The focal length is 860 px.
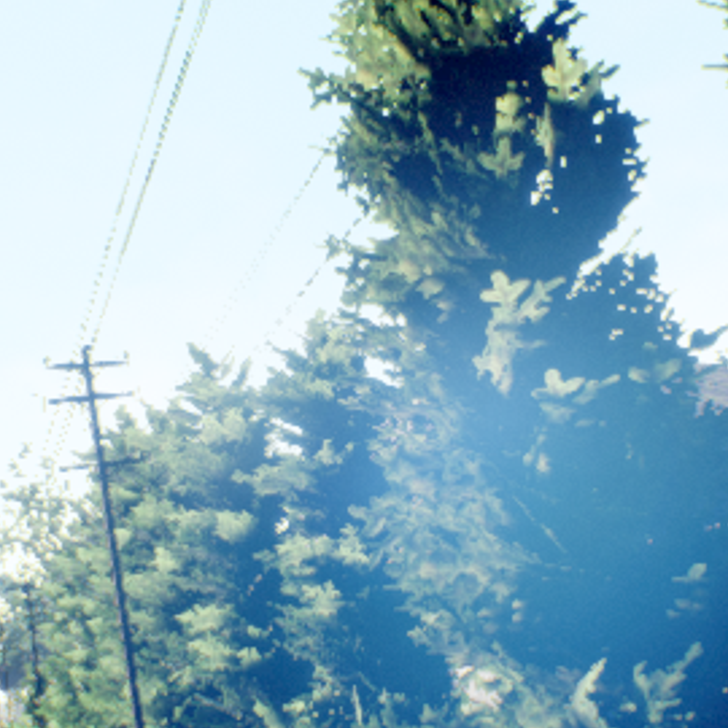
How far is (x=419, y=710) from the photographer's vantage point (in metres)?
12.8

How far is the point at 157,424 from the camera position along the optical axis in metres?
24.5

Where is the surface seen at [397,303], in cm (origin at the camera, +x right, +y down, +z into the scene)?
(35, -62, 929)

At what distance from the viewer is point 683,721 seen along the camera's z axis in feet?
24.5

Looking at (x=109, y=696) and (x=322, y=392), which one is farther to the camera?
(x=109, y=696)

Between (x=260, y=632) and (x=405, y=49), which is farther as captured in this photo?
(x=260, y=632)

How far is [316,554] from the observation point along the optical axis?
1266 cm

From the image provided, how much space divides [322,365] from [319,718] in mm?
5497

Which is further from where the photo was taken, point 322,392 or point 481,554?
point 322,392

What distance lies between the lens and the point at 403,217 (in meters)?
8.56

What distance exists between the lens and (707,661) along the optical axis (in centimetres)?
785

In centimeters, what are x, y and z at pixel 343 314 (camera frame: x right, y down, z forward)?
(-27, -61, 1113)

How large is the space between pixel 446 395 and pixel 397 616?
17.6 ft

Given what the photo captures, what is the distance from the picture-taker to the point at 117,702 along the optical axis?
2552 centimetres

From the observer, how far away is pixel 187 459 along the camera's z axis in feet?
61.9

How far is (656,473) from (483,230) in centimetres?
298

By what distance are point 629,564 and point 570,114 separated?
4.41 meters

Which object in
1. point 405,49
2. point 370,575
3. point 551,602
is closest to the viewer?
point 551,602

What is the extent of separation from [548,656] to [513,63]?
20.4ft

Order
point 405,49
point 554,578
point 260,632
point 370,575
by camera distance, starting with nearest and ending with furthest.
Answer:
point 554,578 → point 405,49 → point 370,575 → point 260,632

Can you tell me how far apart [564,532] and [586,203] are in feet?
11.7

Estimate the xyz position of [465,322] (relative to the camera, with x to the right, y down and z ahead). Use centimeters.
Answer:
(110, -43, 954)

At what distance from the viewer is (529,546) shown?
8.21 meters
